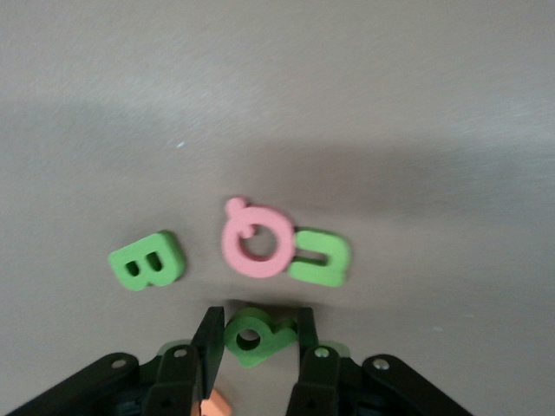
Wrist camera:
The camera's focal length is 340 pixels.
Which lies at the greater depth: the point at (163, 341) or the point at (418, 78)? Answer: the point at (163, 341)
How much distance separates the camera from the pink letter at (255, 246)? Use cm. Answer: 15.6 cm
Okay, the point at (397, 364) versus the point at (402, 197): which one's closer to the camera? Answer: the point at (397, 364)
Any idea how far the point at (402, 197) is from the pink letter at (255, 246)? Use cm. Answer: 6.9 cm
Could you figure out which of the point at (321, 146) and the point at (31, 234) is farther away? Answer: the point at (31, 234)
